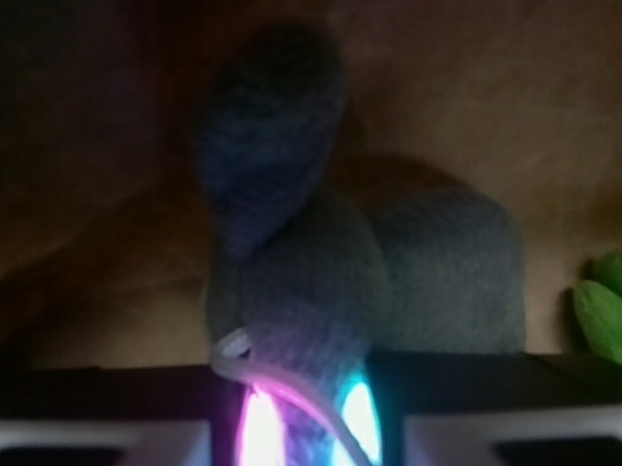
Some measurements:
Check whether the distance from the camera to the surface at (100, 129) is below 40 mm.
Nope
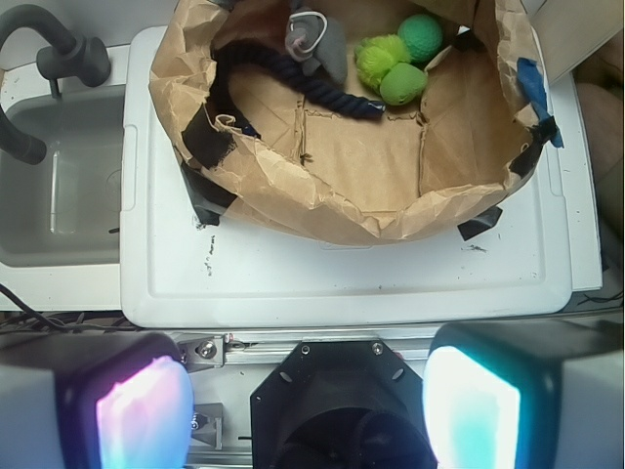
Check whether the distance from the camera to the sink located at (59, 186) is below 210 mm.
Nope
